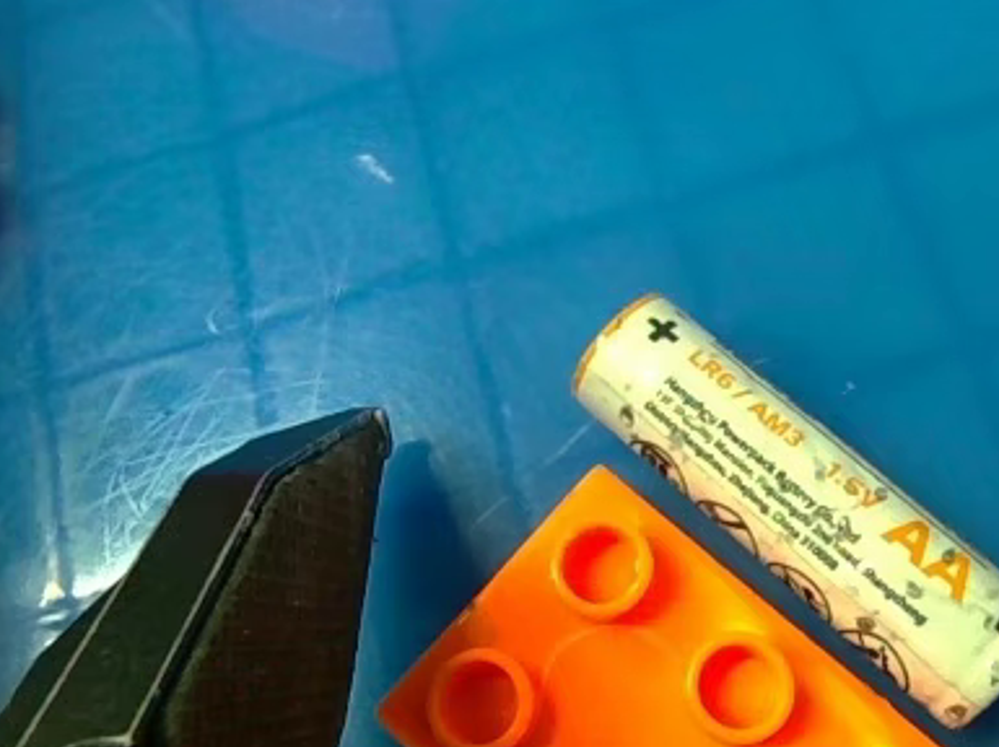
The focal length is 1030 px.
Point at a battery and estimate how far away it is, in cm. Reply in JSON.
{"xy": [810, 507], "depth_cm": 9.6}
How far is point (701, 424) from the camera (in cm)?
10.0
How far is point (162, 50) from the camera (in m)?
0.133
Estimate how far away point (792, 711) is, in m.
0.092
